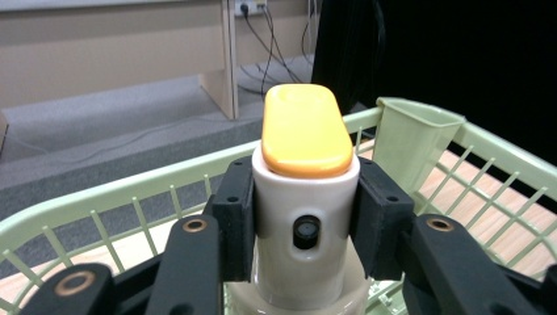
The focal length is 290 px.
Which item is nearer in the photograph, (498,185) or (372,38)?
(498,185)

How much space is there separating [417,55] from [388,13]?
0.231 metres

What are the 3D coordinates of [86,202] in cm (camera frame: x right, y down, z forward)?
(-14.5, 3.4, 21.3)

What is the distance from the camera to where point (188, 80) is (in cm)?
220.1

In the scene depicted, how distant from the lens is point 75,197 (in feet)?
0.687

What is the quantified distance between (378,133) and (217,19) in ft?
4.378

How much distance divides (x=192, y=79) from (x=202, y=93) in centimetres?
25.2

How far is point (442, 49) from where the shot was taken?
1.071m

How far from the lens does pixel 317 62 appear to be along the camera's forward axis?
1.459 meters

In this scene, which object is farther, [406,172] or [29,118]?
[29,118]

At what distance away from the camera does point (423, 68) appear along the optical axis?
1.161 m

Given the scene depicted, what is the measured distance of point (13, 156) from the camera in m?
1.433

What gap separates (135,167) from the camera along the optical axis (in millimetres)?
1425

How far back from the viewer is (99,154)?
148.5cm

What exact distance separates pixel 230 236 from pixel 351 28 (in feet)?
4.555

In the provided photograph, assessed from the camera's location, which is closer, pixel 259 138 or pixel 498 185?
pixel 498 185

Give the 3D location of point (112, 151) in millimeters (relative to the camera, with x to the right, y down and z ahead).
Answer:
(-884, -33, 1509)

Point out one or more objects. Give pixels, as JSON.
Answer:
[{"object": "white ceramic yellow-lidded jar", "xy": [305, 197]}]
